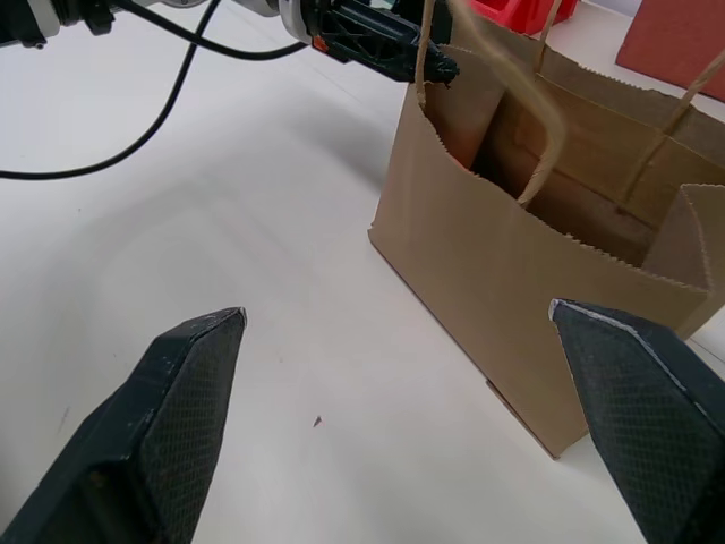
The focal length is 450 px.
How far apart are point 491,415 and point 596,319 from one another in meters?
0.198

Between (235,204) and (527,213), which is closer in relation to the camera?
(527,213)

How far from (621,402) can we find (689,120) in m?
0.191

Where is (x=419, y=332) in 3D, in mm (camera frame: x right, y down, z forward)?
(42, 41, 299)

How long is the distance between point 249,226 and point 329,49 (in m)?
0.147

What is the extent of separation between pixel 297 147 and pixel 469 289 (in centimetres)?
23.1

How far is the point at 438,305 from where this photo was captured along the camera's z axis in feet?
0.966

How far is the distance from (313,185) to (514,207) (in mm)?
218

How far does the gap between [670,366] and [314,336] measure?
24.5 cm

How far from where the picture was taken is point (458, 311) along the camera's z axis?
276mm

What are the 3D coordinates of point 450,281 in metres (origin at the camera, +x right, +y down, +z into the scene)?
(0.056, 0.006, 0.270)

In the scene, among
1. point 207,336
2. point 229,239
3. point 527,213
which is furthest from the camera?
point 229,239

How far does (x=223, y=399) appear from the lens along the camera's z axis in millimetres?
88

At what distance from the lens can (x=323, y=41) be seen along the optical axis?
0.882 feet

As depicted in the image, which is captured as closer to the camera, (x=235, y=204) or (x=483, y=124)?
(x=483, y=124)

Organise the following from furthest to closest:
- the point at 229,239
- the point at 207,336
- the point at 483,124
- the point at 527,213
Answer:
the point at 229,239
the point at 483,124
the point at 527,213
the point at 207,336

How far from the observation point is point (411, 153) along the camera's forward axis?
25.8cm

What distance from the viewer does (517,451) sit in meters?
0.250

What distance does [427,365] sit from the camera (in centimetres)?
28.4

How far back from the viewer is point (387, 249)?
327 millimetres

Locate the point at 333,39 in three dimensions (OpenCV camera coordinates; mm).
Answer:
(-14, -138, 263)

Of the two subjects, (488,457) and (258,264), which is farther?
(258,264)

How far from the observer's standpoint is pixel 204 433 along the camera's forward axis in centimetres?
7.6
